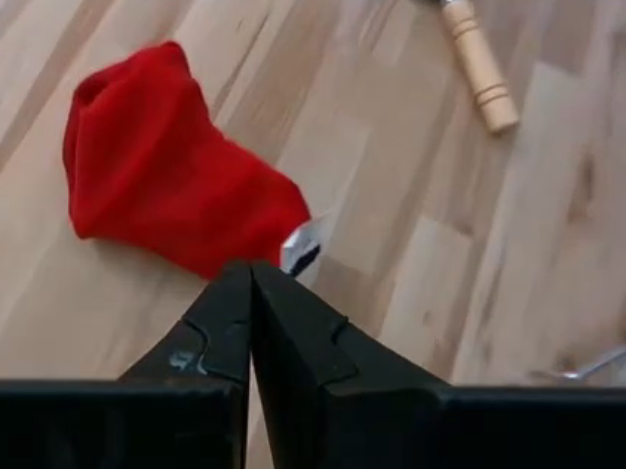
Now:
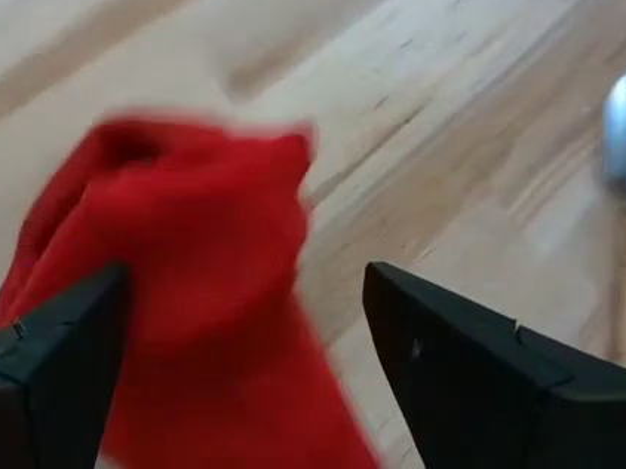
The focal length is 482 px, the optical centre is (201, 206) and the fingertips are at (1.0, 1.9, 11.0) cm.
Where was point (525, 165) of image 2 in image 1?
[355, 17]
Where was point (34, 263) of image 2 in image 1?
[74, 170]
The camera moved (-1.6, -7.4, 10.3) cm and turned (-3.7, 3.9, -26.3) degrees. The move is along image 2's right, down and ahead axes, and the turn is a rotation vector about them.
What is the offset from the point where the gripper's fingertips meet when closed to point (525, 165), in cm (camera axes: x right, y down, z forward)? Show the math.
In image 1: (355, 17)
Lens distortion: small
With the camera's turn undone = (355, 17) rotated by (3.7, -3.9, 26.3) degrees = (398, 68)
Shift in x = 398 - 525 = -127 px
Pixels from centre = 398 - 201 = 197 px
Depth = (focal length × move right - pixels from centre × move ahead) / shift = (482 × (-1.6) - 197 × 10.3) / (-127) = (-771.2 - 2029.1) / (-127) = -2800.3 / (-127) = 22.0 cm
Right of the camera ≈ 15.0 cm
Down from the camera ≈ -1.9 cm
From the fingertips = (right, down, depth) - fingertips = (15.0, -1.9, 22.0) - (1.0, 1.9, 11.0) = (14.0, -3.8, 11.0) cm
Would closing now pinch that exact spot? no
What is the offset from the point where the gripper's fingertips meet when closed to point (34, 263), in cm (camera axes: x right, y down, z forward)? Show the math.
In image 1: (74, 170)
Lens distortion: small
With the camera's turn undone = (74, 170) rotated by (3.7, -3.9, 26.3) degrees = (75, 77)
Shift in y = 77 - 263 = -186 px
Pixels from centre = 77 - 206 = -129 px
Depth = (focal length × move down - pixels from centre × move ahead) / shift = (482 × (-7.4) - (-129) × 10.3) / (-186) = (-3566.8 - (-1328.7)) / (-186) = -2238.1 / (-186) = 12.0 cm
Right of the camera = (x - centre x) × depth / focal length = (34 - 201) × 12.0 / 482 = -4.2 cm
Down from the camera = (y - centre y) × depth / focal length = (263 - 206) × 12.0 / 482 = 1.4 cm
From the fingertips = (right, down, depth) - fingertips = (-4.2, 1.4, 12.0) - (1.0, 1.9, 11.0) = (-5.2, -0.5, 1.0) cm
Would closing now pinch that exact spot? no
